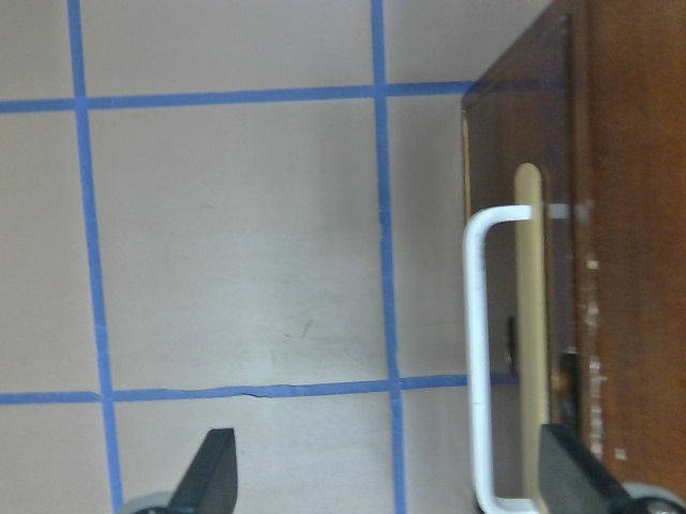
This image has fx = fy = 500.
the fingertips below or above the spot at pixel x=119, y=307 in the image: below
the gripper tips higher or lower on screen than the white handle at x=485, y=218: lower
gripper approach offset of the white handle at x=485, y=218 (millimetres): 117
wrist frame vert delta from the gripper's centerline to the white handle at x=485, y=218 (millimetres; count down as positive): -66
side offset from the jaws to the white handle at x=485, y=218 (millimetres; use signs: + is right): +62
